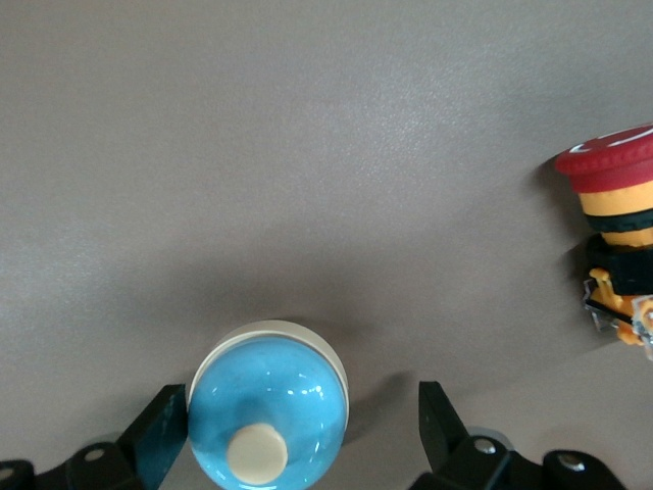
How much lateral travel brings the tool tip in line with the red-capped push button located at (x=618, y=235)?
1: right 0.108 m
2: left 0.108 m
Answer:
1
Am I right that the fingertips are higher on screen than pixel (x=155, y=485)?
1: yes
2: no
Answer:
1
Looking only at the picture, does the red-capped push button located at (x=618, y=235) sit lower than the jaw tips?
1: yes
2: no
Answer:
2
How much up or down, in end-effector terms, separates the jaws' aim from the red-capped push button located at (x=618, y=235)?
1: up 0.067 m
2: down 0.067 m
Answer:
1
